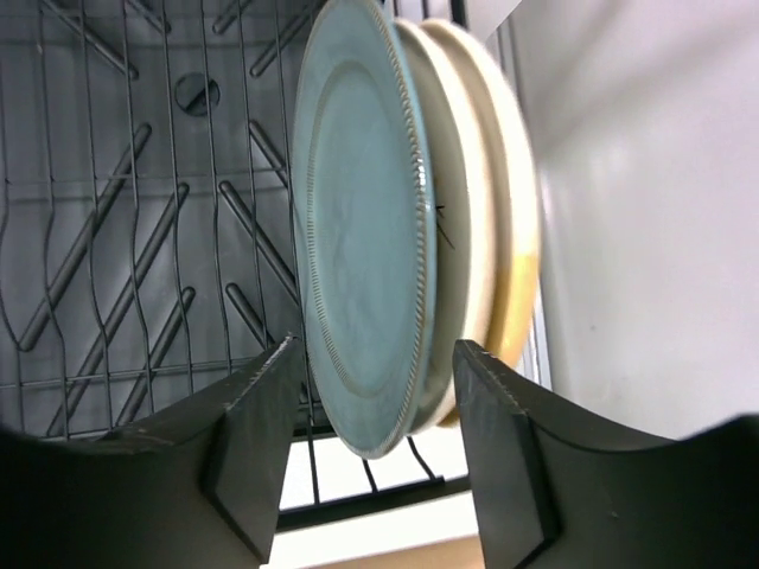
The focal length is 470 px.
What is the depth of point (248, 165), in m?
0.353
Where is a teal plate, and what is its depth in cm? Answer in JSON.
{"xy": [362, 184], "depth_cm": 22.1}
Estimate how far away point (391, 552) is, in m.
0.165
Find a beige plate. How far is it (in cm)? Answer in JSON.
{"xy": [512, 165], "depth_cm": 16.1}
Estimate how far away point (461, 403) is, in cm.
13.4
